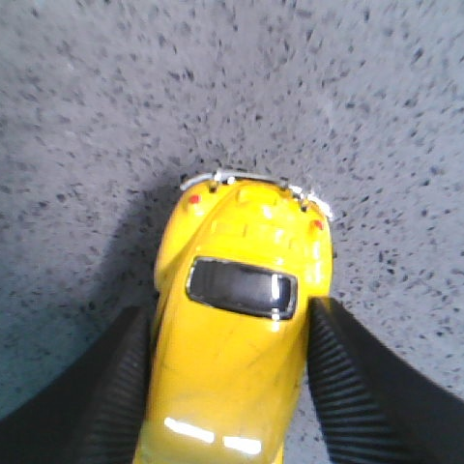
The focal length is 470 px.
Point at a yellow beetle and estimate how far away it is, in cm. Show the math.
Location: (246, 255)
Opposite edges: (155, 314), (306, 330)
Apparent size = √((306 − 155)² + (330 − 314)²) = 152 px
Real size ≈ 3.7 cm
Distance = focal length × real size ÷ apparent size = 470 × 3.7 ÷ 152 = 11.4 cm
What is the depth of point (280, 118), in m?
0.150
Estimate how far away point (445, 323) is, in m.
0.158
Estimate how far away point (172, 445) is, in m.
0.107
